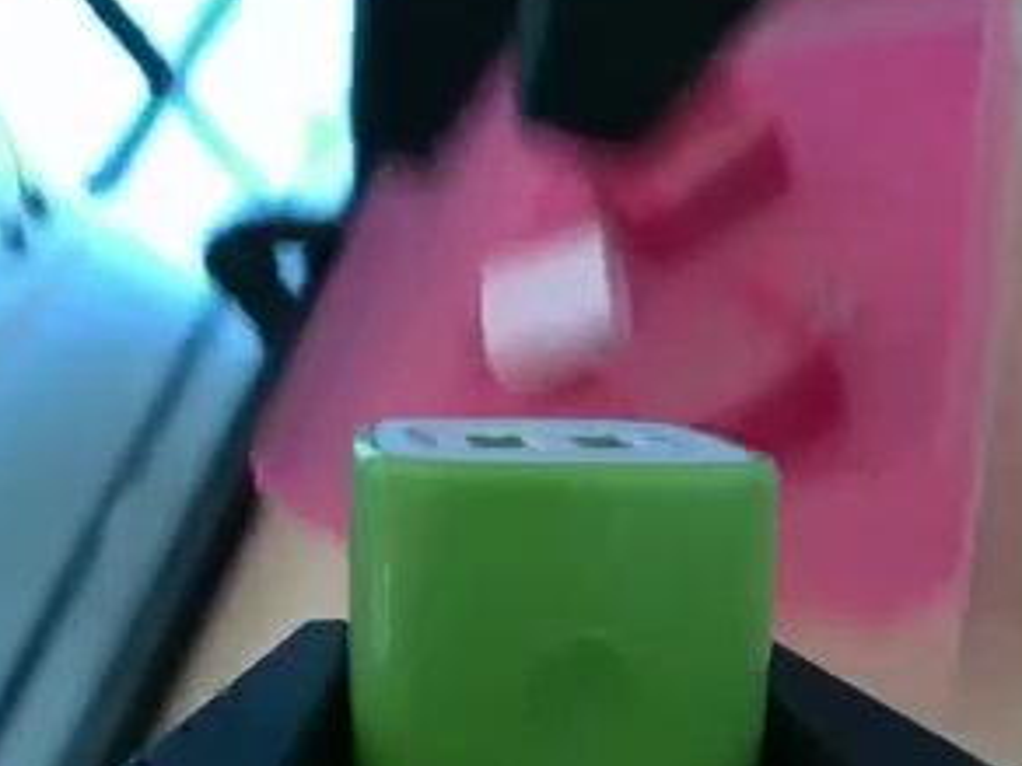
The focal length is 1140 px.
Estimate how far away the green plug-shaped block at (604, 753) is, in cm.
8.7
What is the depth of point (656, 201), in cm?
37.6
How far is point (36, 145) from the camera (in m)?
3.011
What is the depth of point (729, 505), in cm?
8.2
